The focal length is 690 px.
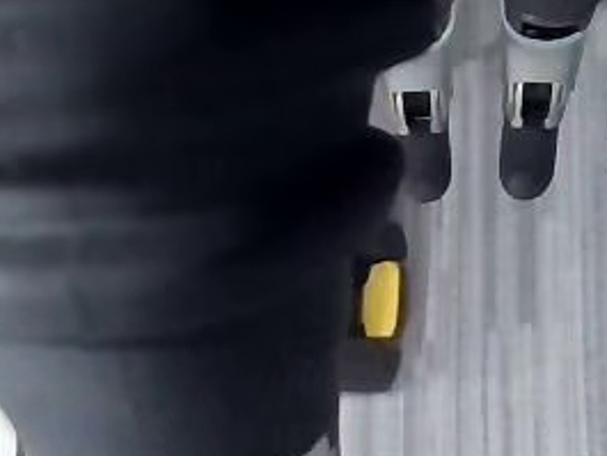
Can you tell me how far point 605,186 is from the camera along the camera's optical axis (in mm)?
786

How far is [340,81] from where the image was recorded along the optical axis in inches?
2.08

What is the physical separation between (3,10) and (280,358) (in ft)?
0.091

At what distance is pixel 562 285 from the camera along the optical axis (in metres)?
0.811

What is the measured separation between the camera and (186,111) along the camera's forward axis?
0.047 meters

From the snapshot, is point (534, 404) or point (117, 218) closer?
point (117, 218)

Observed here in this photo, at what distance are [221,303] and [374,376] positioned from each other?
41.07 inches

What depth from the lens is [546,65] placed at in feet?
0.471

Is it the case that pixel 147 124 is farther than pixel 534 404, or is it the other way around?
pixel 534 404

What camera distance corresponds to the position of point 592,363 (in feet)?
2.429

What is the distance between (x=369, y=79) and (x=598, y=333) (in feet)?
2.541

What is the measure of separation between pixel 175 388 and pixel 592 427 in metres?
0.774

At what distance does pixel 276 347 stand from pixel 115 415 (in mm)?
12

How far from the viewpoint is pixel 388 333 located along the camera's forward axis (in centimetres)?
106.2

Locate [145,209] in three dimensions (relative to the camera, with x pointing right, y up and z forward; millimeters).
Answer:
(-10, 1, 49)

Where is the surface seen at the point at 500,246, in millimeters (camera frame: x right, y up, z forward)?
(272, -22, 931)

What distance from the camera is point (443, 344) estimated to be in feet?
3.238

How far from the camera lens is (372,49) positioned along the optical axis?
0.055 metres

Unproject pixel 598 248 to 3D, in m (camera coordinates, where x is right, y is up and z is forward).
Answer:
(0.348, -0.020, 0.774)

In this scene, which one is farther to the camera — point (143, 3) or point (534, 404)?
point (534, 404)

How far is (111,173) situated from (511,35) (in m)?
0.110
